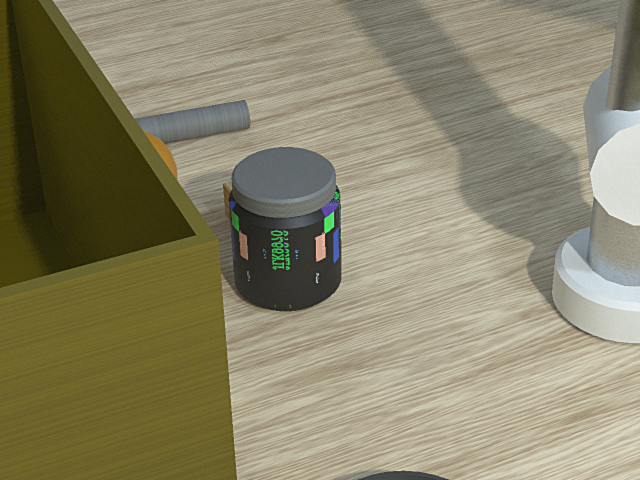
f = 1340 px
Determine the physical width of the jar. Report lengths in millimetres.
Edge to edge, the jar spans 75 mm.

The jar: how long, in millimetres?
The estimated length of the jar is 113 mm.

the depth at the jar, in millimetres?
The depth at the jar is 892 mm.

